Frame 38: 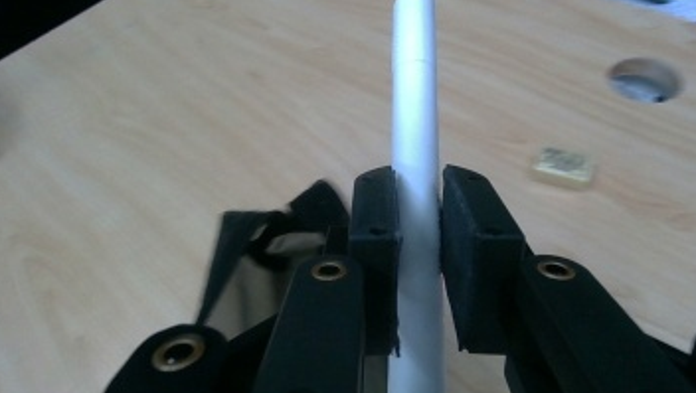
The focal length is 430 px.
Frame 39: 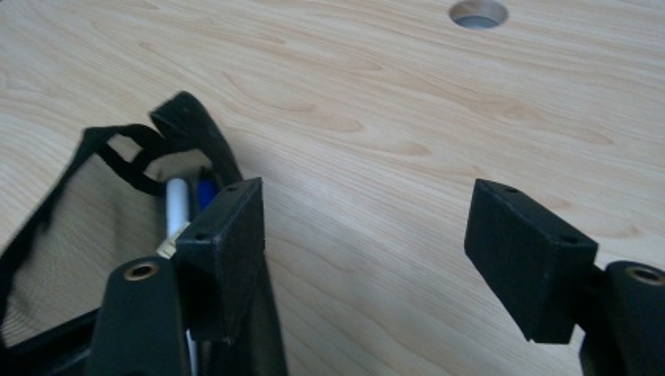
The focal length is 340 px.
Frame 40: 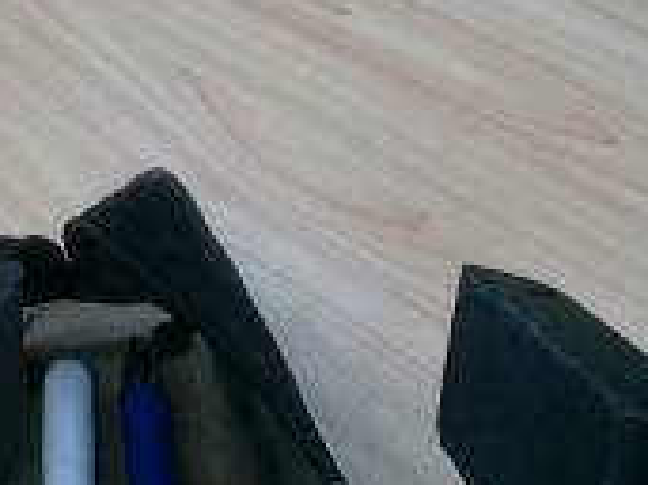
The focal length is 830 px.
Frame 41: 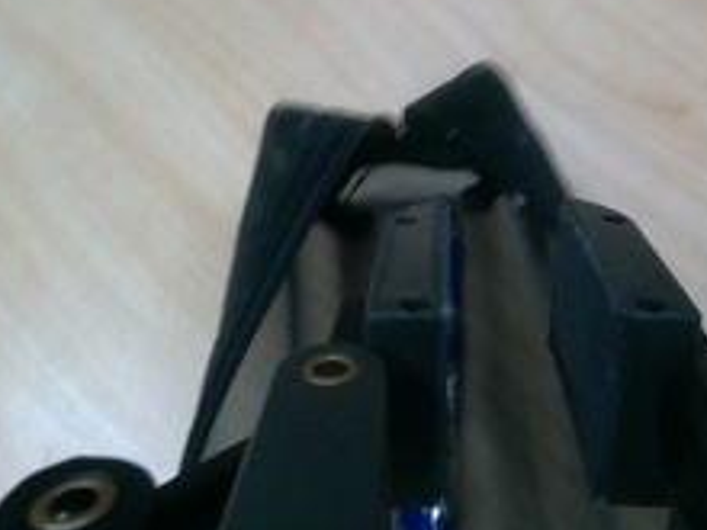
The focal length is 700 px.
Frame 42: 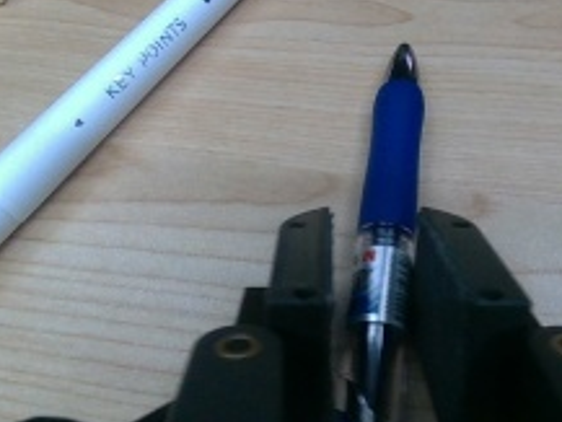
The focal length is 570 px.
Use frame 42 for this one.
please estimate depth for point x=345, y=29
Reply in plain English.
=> It's 15.3 cm away.
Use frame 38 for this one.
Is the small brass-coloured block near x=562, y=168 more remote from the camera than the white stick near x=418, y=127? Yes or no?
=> Yes
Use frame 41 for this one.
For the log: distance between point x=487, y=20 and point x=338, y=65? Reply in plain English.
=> My estimate is 5.8 cm.
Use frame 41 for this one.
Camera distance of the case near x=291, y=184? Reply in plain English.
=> 16.3 cm, roughly.
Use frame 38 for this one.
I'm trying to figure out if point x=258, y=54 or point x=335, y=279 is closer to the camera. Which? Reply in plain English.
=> Should be point x=335, y=279.
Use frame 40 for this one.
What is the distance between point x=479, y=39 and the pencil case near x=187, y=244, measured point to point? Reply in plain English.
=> Looks like 16.9 cm.
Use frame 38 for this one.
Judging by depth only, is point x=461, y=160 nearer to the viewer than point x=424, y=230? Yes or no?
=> No
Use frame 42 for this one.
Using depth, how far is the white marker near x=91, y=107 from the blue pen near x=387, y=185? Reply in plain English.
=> About 7.1 cm.
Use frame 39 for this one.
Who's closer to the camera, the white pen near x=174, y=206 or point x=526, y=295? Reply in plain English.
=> That's point x=526, y=295.
